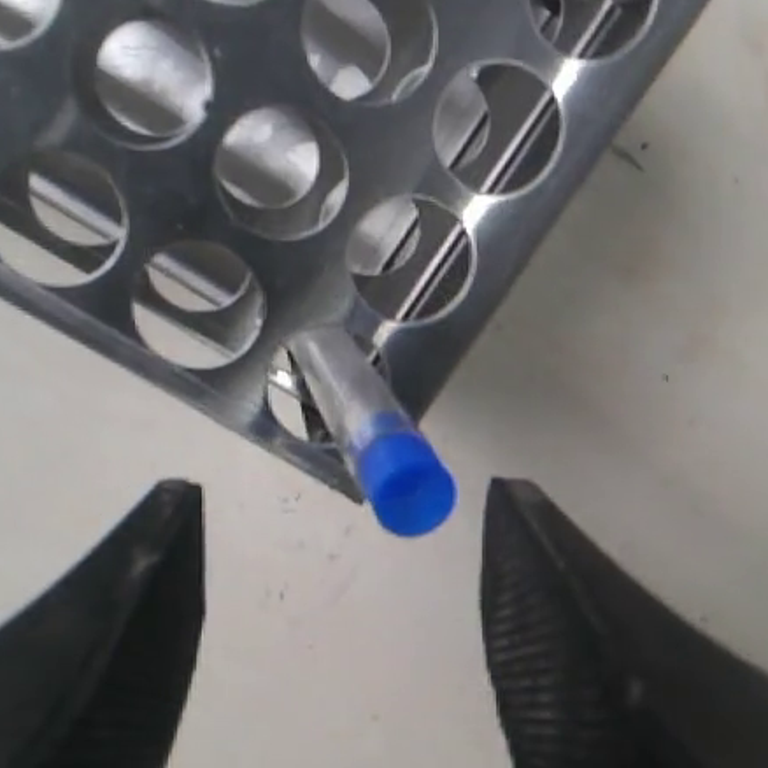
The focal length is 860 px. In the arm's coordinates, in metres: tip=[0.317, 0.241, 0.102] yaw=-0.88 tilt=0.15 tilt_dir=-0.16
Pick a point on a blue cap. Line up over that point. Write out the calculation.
Blue cap: at (407, 483)
Spot straight below the gripper: (324, 441)
Error right in the image ≈ 0.006 m
Error up in the image ≈ 0.013 m (measured in the arm's xy plane; from this camera angle, the point appears below the landing spot)
Image right, in the arm's axes = (cos(yaw), sin(yaw)) = (cos(-0.88), sin(-0.88)) = (0.637, -0.771)
Image up, in the arm's axes = (-sin(yaw), cos(yaw)) = (0.771, 0.637)
Move = error right · image right + error up · image up = 0.006 · (0.637, -0.771) + 0.013 · (0.771, 0.637) = (0.014, 0.004) m
New position = tip + move = (0.317, 0.241) + (0.014, 0.004) = (0.331, 0.245) m
Length of the move = √(0.014² + 0.004²) = 0.015 m
Lined up to begin with (within 0.02 m)? 0.015 < 0.02, so yes
